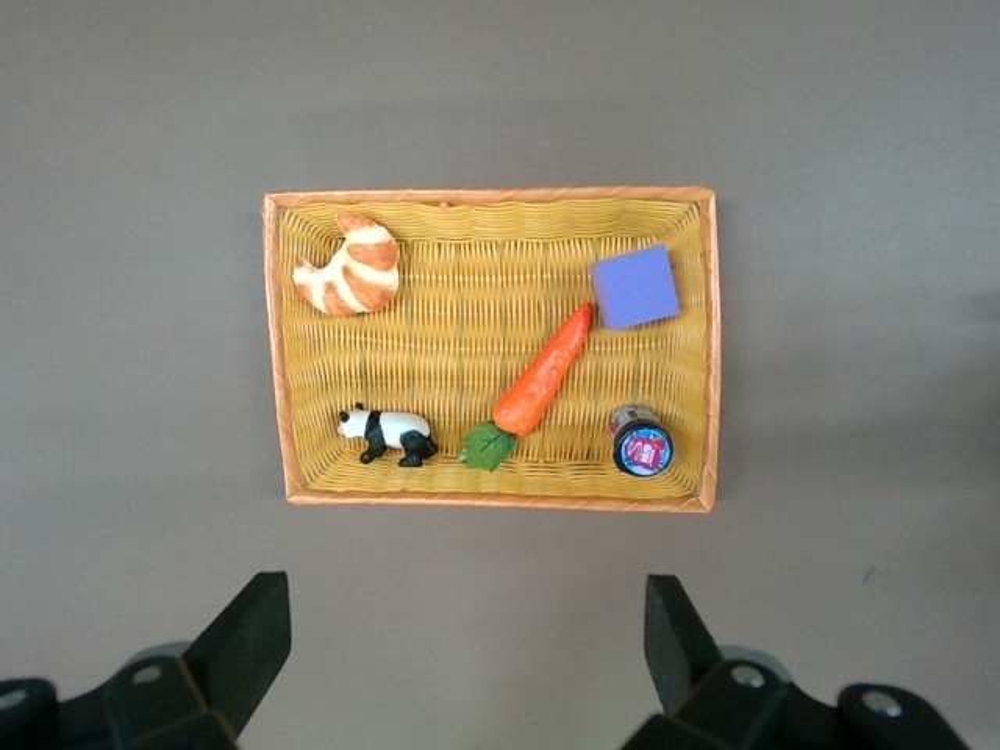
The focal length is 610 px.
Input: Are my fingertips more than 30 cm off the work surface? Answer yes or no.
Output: yes
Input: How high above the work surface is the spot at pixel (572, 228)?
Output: 2.1 cm
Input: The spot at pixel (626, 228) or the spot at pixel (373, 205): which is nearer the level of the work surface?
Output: the spot at pixel (626, 228)
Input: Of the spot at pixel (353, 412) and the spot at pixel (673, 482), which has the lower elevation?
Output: the spot at pixel (353, 412)
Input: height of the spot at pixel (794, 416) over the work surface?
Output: 0.0 cm
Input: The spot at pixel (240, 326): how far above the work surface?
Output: 0.0 cm
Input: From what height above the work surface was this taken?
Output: 59.4 cm
